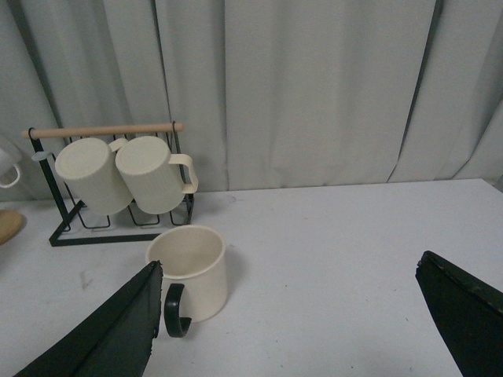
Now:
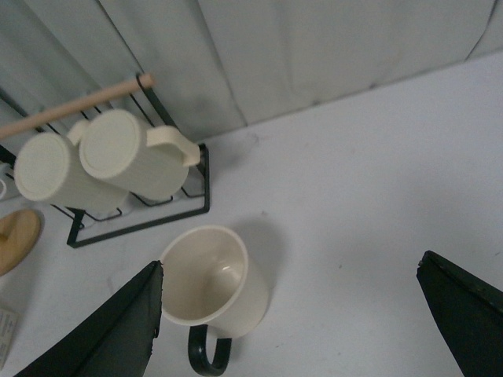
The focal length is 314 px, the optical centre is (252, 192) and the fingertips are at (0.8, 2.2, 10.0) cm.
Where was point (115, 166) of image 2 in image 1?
[140, 169]
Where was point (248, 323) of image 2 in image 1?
[208, 308]
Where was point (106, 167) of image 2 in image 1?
[133, 168]
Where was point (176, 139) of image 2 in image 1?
[189, 165]
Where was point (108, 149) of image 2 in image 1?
[140, 157]
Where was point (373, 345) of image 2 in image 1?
[304, 337]
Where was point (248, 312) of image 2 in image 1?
[214, 294]
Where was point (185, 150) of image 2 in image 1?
[191, 177]
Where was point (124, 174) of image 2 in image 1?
[143, 177]
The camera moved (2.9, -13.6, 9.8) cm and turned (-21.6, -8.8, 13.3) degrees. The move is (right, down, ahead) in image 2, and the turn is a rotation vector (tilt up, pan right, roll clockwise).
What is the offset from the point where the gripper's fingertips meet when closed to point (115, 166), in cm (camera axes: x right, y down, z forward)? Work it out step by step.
Match in image 1: (140, 169)
Lens distortion: small
Corrected for the turn = (140, 169) rotated by (21.6, 8.8, -13.3) degrees = (168, 69)
Shift in y = 69 - 166 = -97 px
Pixels from centre = 69 - 192 = -123 px
Depth = (focal length * move down - pixels from centre * move ahead) / shift = (314 * (-13.6) - (-123) * 9.8) / (-97) = (-4270.4 - (-1205.4)) / (-97) = -3065 / (-97) = 31.6 cm
Right of the camera = (x - centre x) * depth / focal length = (115 - 252) * 31.6 / 314 = -13.8 cm
Down from the camera = (y - centre y) * depth / focal length = (166 - 192) * 31.6 / 314 = -2.6 cm
Offset = (right, down, depth) - fingertips = (-13.8, -2.6, 31.6) - (0.8, 2.2, 10.0) = (-14.6, -4.8, 21.6) cm
Between the fingers? no
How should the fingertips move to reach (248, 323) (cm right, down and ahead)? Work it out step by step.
Match in image 1: (208, 308)
Lens distortion: small
Corrected for the turn = (208, 308) rotated by (21.6, 8.8, -13.3) degrees = (271, 186)
Shift in y = 186 - 323 = -137 px
Pixels from centre = 186 - 192 = -6 px
Depth = (focal length * move down - pixels from centre * move ahead) / shift = (314 * (-13.6) - (-6) * 9.8) / (-137) = (-4270.4 - (-58.8)) / (-137) = -4211.6 / (-137) = 30.7 cm
Right of the camera: about -0.3 cm
Down from the camera: about 13.0 cm
Offset = (right, down, depth) - fingertips = (-0.3, 13.0, 30.7) - (0.8, 2.2, 10.0) = (-1.1, 10.8, 20.7) cm
Between the fingers? no
